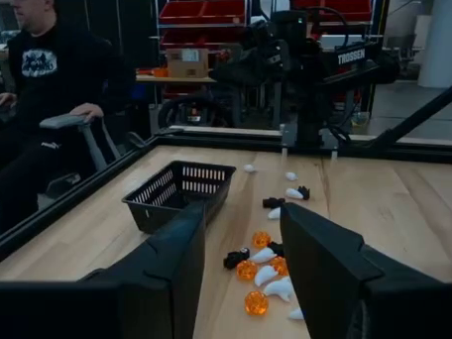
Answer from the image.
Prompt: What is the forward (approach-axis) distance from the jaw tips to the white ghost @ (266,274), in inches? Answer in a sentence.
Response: Moving straight along its axis, the tool tip reaches the level of the white ghost @ (266,274) after 7.5 in.

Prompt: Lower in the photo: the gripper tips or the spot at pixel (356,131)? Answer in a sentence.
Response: The gripper tips are lower in the photo.

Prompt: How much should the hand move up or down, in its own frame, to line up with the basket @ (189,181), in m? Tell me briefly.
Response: The gripper should go 0.157 m down.

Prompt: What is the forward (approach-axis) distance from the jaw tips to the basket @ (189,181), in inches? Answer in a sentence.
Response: Moving straight along its axis, the tool tip reaches the level of the basket @ (189,181) after 15.7 in.

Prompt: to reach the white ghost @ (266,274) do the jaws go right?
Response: yep

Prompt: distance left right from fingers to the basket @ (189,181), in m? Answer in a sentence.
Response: Laterally, the basket @ (189,181) lies away from the gripper tips by 0.065 m left.

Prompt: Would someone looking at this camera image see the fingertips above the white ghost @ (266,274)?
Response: Yep.

